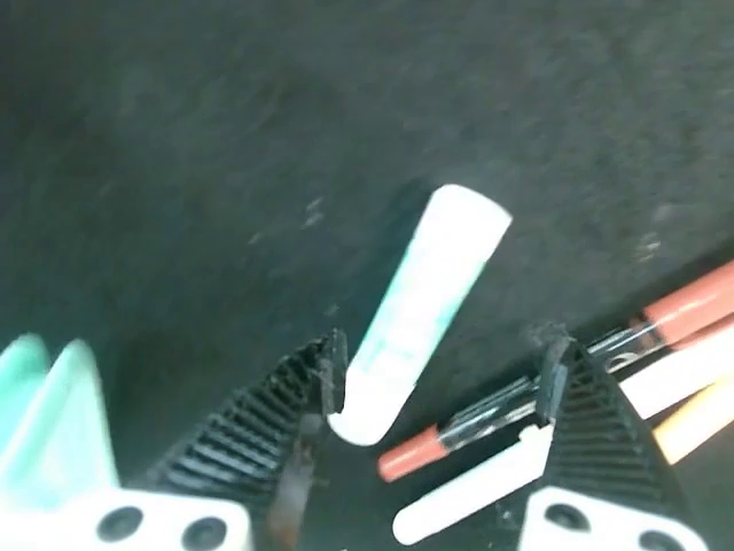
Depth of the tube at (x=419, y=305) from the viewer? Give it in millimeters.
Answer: 154 millimeters
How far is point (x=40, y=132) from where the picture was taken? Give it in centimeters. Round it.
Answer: 15 centimeters
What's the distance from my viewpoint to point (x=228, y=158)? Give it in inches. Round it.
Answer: 6 inches
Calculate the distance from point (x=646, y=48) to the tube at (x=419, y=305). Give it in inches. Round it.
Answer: 3 inches
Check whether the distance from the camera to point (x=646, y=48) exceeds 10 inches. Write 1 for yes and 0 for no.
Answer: 0
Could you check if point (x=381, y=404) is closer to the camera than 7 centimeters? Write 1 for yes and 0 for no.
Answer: 0
